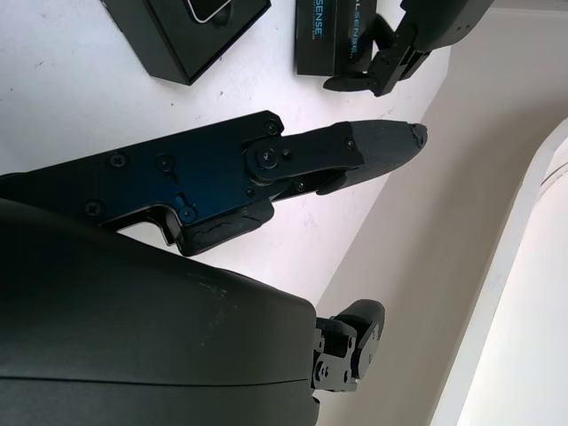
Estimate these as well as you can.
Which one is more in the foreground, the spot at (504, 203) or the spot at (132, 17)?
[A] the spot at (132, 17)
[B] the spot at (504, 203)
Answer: [A]
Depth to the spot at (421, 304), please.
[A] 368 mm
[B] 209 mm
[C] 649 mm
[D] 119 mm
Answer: [C]
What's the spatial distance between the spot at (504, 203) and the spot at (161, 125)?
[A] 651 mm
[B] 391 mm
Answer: [A]
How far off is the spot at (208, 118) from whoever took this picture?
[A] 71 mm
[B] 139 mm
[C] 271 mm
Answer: [C]
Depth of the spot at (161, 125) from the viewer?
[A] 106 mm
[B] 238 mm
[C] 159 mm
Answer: [B]
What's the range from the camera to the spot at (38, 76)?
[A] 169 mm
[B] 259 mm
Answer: [A]
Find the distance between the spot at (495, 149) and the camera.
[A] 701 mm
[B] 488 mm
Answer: [A]
